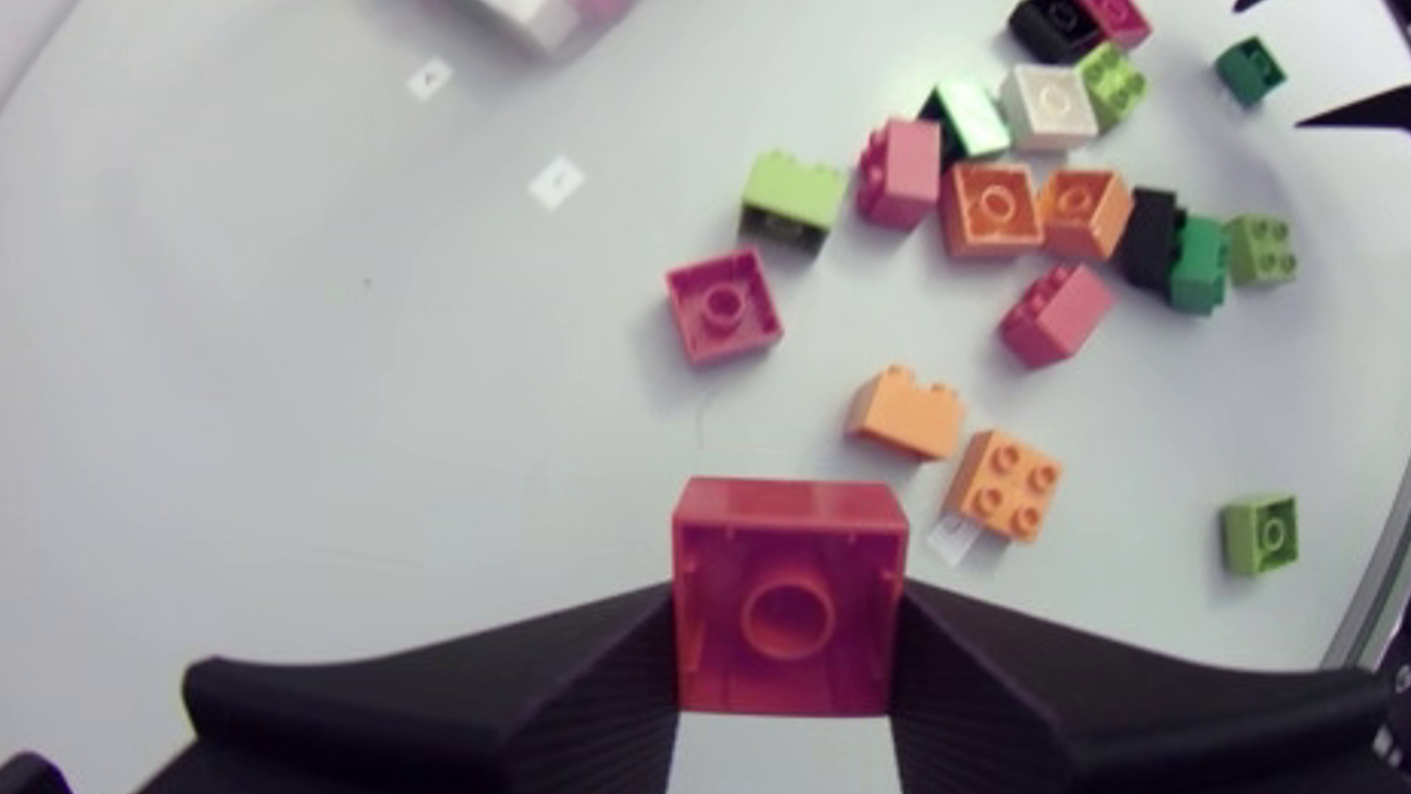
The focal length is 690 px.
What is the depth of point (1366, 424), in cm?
27.7
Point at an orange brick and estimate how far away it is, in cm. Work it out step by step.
Position in the image: (1005, 482)
Edges: (985, 527), (1026, 445)
Span in pixels = sqrt((1026 - 985)^2 + (527 - 445)^2) = 92 px
True span ≈ 3.1 cm
Distance = focal length * true span / span in pixels = 690 * 3.1 / 92 = 23.2 cm
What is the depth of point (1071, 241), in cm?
24.2
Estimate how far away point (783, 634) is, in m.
0.096
